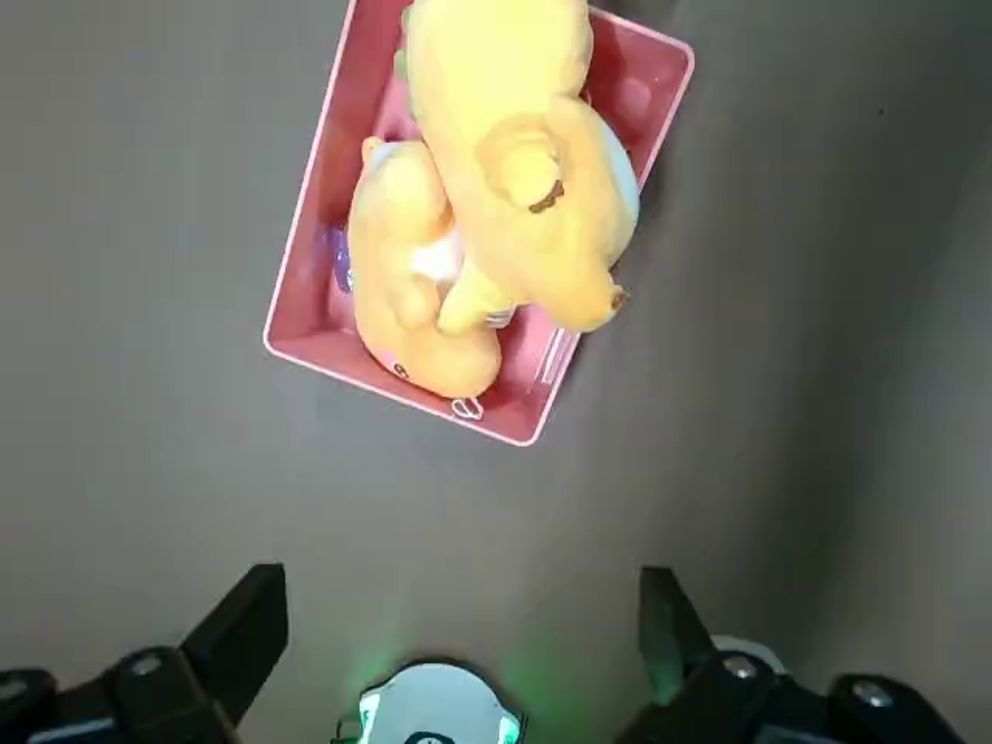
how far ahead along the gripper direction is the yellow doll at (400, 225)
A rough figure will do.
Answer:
0.29 metres.
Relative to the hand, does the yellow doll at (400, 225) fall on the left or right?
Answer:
Left.
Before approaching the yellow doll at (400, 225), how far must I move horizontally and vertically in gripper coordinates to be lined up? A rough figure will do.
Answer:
Left: 0.07 metres, up: 0.12 metres.
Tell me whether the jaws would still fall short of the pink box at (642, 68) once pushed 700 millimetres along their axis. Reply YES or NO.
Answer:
NO.
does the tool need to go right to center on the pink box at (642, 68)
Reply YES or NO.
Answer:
YES.
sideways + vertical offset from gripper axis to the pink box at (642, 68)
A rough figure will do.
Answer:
Right: 0.11 metres, up: 0.25 metres.
